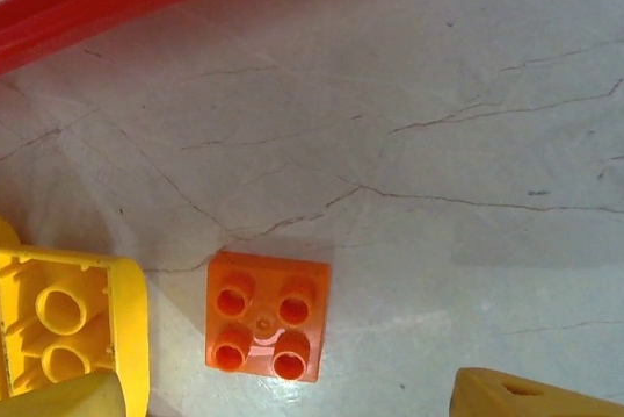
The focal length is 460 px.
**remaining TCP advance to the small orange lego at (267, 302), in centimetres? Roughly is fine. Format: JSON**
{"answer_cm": 3}

